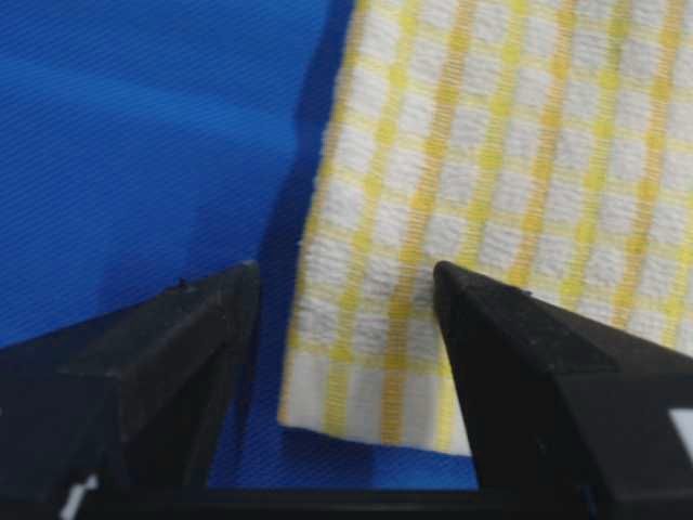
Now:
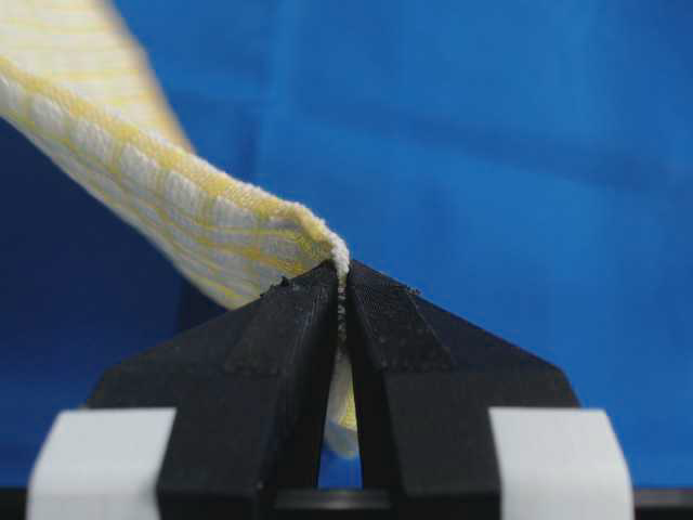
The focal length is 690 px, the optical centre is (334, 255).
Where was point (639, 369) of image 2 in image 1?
out of view
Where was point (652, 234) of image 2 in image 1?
out of view
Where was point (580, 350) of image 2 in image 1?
out of view
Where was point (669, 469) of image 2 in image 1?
out of view
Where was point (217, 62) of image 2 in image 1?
out of view
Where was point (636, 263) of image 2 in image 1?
out of view
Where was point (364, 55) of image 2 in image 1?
out of view
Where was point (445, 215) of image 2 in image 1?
out of view
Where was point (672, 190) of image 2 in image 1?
out of view
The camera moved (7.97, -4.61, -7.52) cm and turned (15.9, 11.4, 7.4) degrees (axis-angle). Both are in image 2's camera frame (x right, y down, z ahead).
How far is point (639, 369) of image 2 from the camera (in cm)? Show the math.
Match in image 1: out of view, so can't triangulate
Depth ≈ 31.9 cm
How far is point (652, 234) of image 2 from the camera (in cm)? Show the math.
Match in image 1: out of view, so can't triangulate
Depth ≈ 34.8 cm
